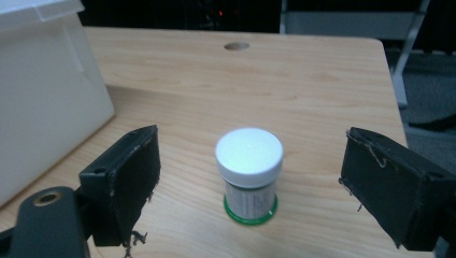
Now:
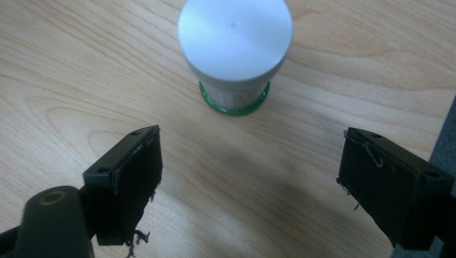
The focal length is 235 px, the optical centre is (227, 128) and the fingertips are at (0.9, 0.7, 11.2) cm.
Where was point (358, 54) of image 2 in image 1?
[333, 172]
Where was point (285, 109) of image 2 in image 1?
[294, 215]
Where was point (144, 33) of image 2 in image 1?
[180, 177]
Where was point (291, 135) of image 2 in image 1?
[305, 235]
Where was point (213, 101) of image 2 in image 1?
[237, 216]
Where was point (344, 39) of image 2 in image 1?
[321, 164]
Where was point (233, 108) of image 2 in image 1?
[254, 214]
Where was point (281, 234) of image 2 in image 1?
out of view
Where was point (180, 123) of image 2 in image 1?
[209, 236]
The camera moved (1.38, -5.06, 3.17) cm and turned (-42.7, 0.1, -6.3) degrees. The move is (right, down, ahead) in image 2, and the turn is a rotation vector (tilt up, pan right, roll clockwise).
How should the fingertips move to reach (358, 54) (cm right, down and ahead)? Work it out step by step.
Same point in image 1: (333, 172)
Lens distortion: small
Corrected for the turn = (333, 172) rotated by (42.7, -0.1, 6.3) degrees = (352, -4)
Parallax in y = -4 - 54 = -58 px
Pixels from centre = -4 - 128 = -132 px
Depth = (focal length * move down - pixels from centre * move ahead) / parallax = (235 * (-5.06) - (-132) * 3.17) / (-58) = (-1189.1 - (-418.44)) / (-58) = -770.66 / (-58) = 13.3 cm
Right of the camera = (x - centre x) * depth / focal length = (358 - 227) * 13.3 / 235 = 7.4 cm
Down from the camera = (y - centre y) * depth / focal length = (54 - 128) * 13.3 / 235 = -4.2 cm
Offset = (right, down, depth) - fingertips = (7.4, -4.2, 13.3) - (0.9, 0.7, 11.2) = (6.5, -4.9, 2.1) cm
Is that point where the fingertips would close? no
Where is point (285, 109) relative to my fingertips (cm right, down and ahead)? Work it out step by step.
Same point in image 1: (294, 215)
Lens distortion: small
Corrected for the turn = (294, 215) rotated by (42.7, -0.1, 6.3) degrees = (294, 39)
Parallax in y = 39 - 109 = -70 px
Pixels from centre = 39 - 128 = -89 px
Depth = (focal length * move down - pixels from centre * move ahead) / parallax = (235 * (-5.06) - (-89) * 3.17) / (-70) = (-1189.1 - (-282.13)) / (-70) = -906.97 / (-70) = 13.0 cm
Right of the camera = (x - centre x) * depth / focal length = (285 - 227) * 13.0 / 235 = 3.2 cm
Down from the camera = (y - centre y) * depth / focal length = (109 - 128) * 13.0 / 235 = -1.1 cm
Offset = (right, down, depth) - fingertips = (3.2, -1.1, 13.0) - (0.9, 0.7, 11.2) = (2.3, -1.8, 1.8) cm
Is that point where the fingertips would close? no
